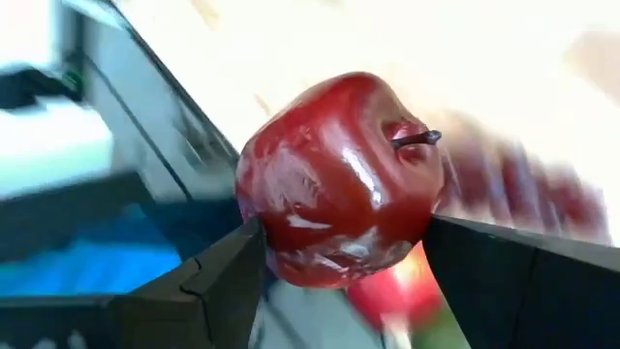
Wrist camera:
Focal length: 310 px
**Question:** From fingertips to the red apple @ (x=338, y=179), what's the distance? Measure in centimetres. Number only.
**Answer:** 2.2

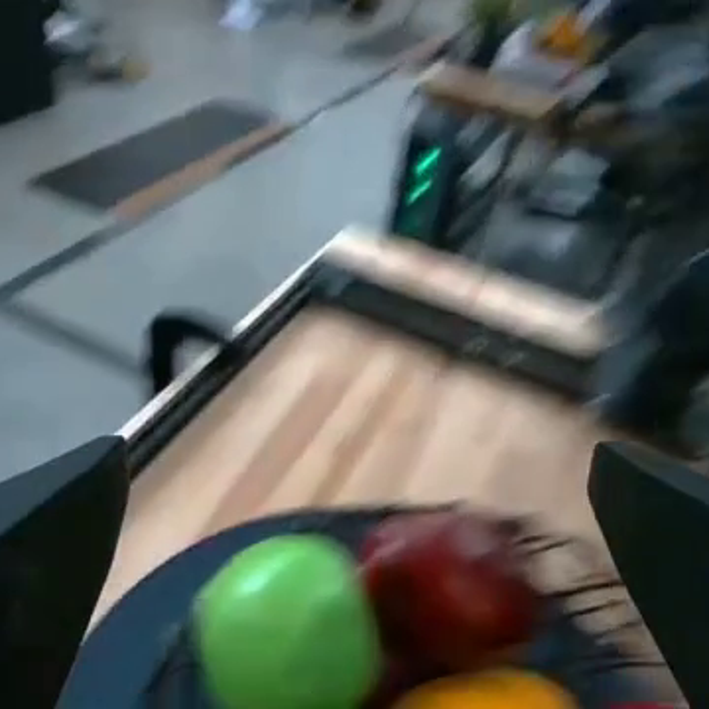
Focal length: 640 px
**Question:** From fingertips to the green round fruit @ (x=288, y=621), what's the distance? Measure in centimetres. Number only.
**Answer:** 18.1

